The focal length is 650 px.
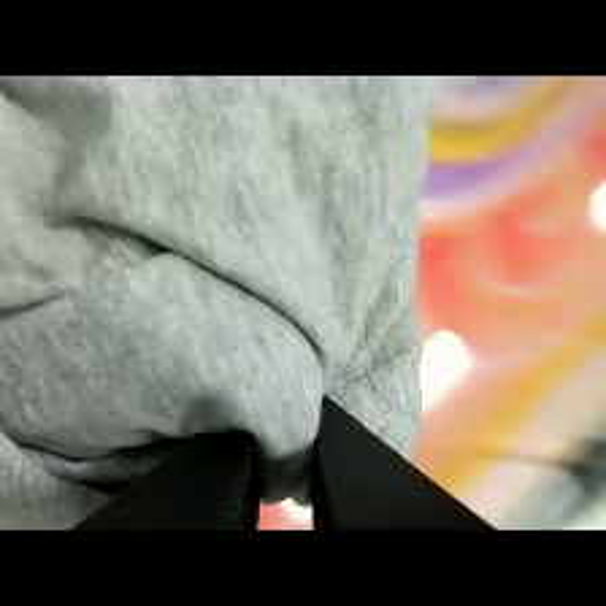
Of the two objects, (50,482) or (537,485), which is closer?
(50,482)

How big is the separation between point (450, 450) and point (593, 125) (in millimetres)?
167

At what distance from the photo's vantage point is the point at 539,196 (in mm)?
298

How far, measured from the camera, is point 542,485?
1.171 feet

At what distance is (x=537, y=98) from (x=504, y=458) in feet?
0.583

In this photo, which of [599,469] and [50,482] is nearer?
[50,482]

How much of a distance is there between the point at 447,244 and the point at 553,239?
65mm

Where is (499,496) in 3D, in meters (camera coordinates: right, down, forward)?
(0.114, 0.097, 0.343)

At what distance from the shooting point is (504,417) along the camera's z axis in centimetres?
32.9

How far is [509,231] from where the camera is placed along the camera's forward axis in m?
0.295

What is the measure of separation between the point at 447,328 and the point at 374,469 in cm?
18.5

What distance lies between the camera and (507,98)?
0.274 meters

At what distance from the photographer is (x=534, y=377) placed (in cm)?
33.1

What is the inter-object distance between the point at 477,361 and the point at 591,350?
0.081 meters

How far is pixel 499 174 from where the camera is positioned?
28.3cm

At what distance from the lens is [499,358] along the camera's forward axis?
1.037ft

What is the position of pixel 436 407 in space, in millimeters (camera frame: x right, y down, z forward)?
(73, 44, 306)

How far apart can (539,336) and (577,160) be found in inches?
3.40

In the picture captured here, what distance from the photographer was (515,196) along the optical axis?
29.1 centimetres

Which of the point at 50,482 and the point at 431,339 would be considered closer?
the point at 50,482

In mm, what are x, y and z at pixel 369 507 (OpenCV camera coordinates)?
(14, 32, 106)
